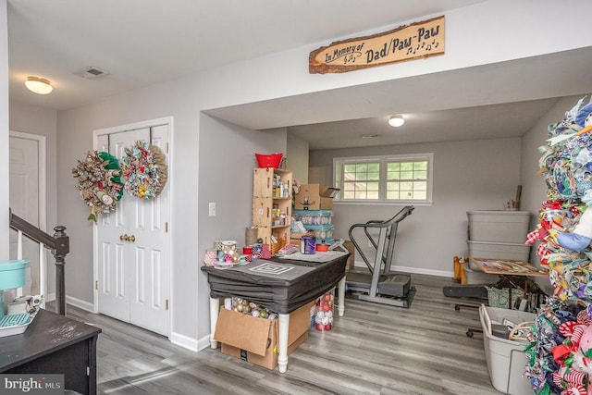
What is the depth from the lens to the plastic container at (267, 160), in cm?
323.8
